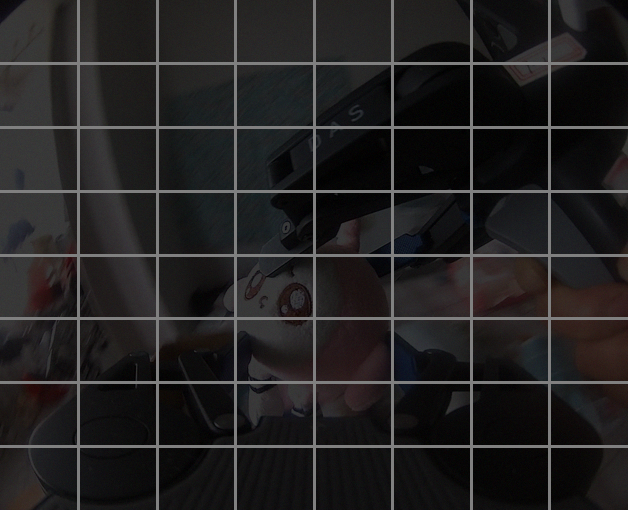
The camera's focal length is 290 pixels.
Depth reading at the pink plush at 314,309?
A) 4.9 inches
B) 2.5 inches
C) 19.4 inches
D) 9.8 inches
A
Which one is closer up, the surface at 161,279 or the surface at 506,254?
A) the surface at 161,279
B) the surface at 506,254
B
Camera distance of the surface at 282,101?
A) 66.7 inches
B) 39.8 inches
A
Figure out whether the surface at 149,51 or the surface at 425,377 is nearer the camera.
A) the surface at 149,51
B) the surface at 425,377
B
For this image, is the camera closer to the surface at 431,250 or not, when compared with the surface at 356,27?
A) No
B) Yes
B
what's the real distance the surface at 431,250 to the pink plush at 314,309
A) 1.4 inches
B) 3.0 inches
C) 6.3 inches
B
